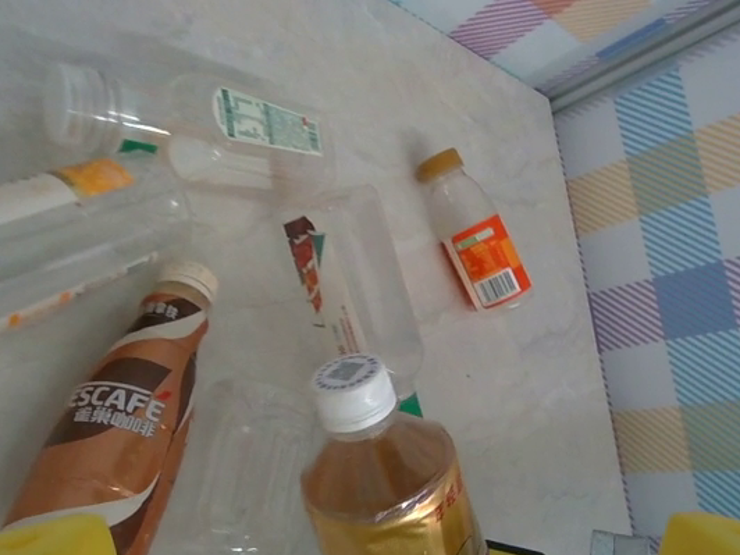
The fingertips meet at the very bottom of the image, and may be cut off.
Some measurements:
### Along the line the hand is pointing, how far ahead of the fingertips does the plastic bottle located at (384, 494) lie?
Measured along the approach axis, the fingertips are short of the plastic bottle located at (384, 494) by 3.3 inches.

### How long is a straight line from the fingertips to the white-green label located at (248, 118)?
Distance from the claw tips to the white-green label located at (248, 118) is estimated at 11.2 inches.

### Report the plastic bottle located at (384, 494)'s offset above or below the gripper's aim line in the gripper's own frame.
In the gripper frame, the vertical correction needed to align with the plastic bottle located at (384, 494) is 2.6 inches down.

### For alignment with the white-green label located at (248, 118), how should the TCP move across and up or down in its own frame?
The alignment correction needed for the white-green label located at (248, 118) in gripper coordinates is 3.0 inches to the left and 1.9 inches up.

